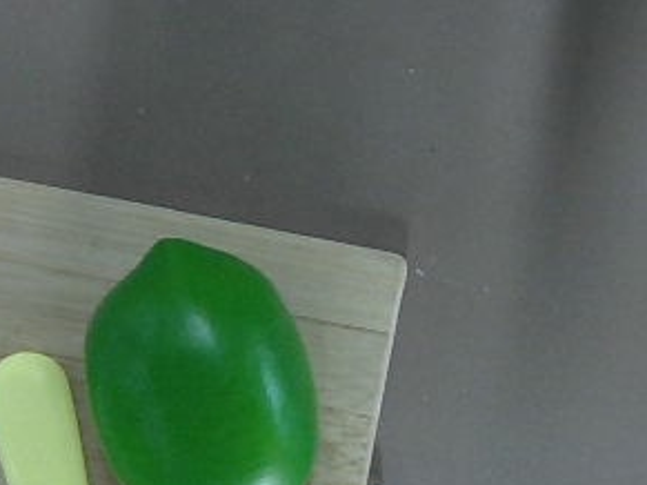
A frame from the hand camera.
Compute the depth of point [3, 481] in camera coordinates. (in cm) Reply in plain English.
Point [3, 481] lies at roughly 28.6 centimetres from the camera.
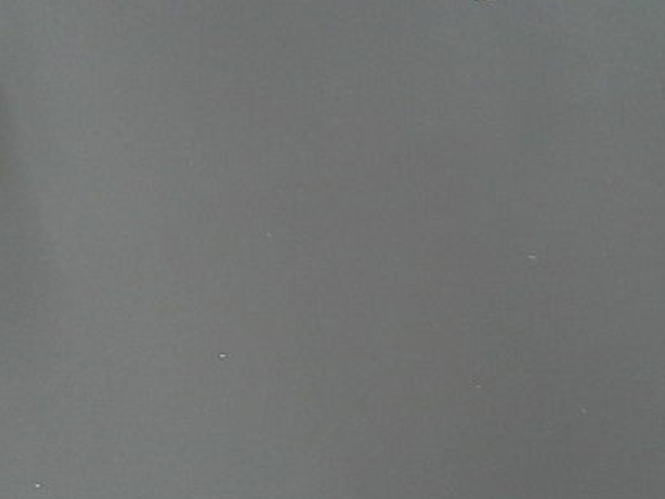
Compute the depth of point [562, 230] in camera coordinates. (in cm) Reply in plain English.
Point [562, 230] lies at roughly 33.8 centimetres from the camera.
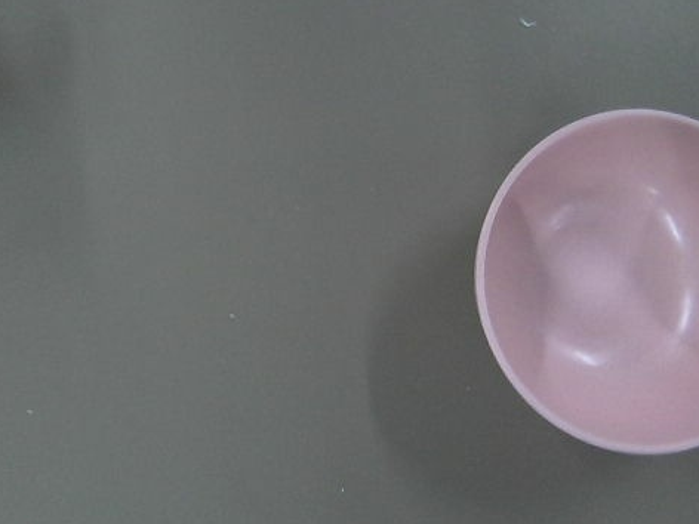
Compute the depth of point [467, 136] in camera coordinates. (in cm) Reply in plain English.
Point [467, 136] lies at roughly 32.8 centimetres from the camera.
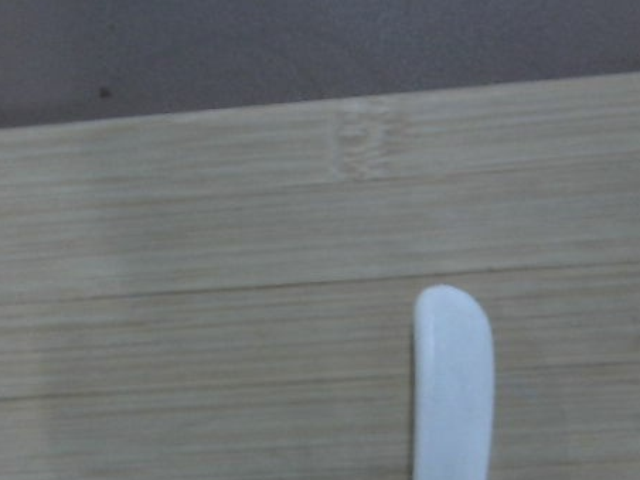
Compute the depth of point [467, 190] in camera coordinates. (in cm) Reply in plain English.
Point [467, 190] lies at roughly 14.7 centimetres from the camera.
